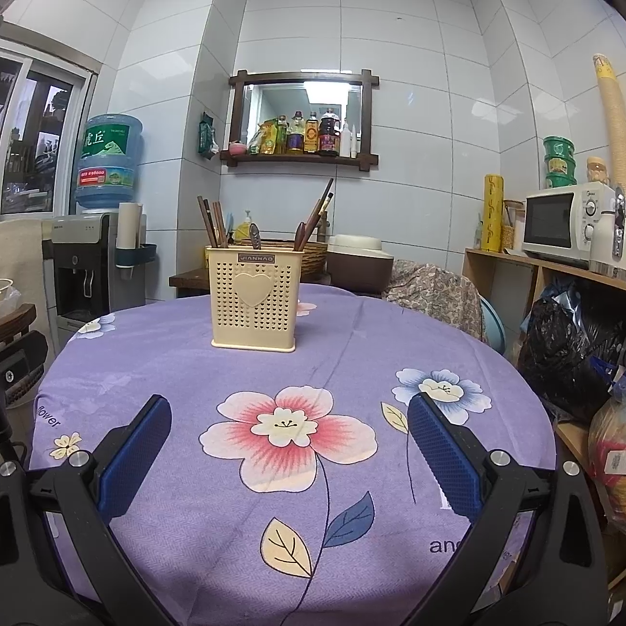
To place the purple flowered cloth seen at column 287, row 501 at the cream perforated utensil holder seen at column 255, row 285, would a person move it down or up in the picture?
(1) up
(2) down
1
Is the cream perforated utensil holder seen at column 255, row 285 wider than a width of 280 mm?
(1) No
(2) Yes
1
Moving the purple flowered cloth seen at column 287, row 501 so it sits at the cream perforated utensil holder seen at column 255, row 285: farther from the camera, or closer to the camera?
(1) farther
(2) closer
1
